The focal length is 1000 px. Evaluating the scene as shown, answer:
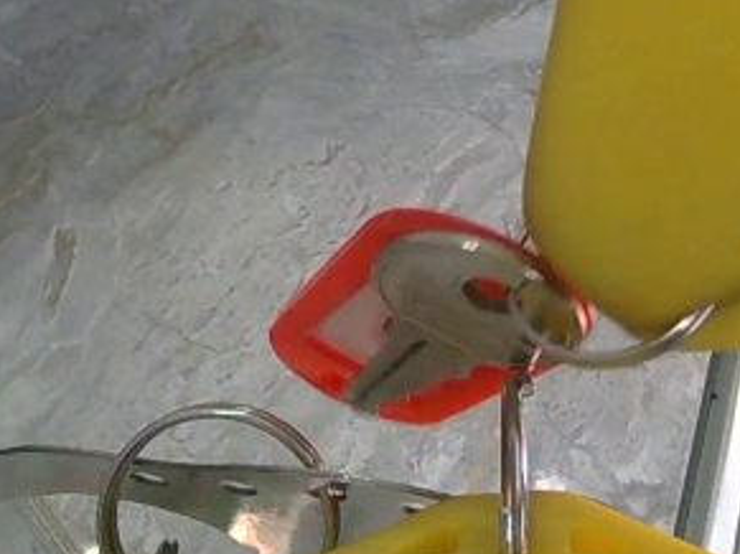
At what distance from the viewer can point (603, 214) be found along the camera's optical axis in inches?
2.78

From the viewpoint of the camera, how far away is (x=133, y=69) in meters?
0.318

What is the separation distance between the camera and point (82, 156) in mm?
300

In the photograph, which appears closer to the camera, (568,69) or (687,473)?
(568,69)

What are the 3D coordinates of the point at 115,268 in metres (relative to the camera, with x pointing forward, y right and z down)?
(0.289, -0.070, -0.003)

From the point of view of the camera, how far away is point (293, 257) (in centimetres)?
30.7

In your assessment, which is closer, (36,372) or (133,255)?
(36,372)

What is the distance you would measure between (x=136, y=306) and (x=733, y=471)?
19.5 centimetres

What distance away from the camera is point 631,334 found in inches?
2.89

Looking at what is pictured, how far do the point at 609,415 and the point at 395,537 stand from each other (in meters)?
0.245

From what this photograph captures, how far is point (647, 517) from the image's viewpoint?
1.002ft

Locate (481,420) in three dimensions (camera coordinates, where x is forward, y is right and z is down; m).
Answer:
(0.302, 0.034, 0.043)

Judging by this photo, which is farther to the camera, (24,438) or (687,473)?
(687,473)

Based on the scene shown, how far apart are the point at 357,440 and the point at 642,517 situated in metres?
0.092

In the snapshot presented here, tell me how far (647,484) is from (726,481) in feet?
0.102

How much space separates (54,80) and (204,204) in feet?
0.193

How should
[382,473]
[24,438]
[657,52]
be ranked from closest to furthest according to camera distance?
[657,52] < [24,438] < [382,473]

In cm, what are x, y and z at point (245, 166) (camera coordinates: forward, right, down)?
(31.6, -3.8, -3.5)

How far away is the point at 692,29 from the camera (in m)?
0.062

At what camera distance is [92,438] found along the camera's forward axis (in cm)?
26.7

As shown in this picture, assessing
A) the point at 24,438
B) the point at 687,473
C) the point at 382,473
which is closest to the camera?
the point at 24,438

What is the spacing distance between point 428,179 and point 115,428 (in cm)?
12.8

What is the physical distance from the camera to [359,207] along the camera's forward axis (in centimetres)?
32.2
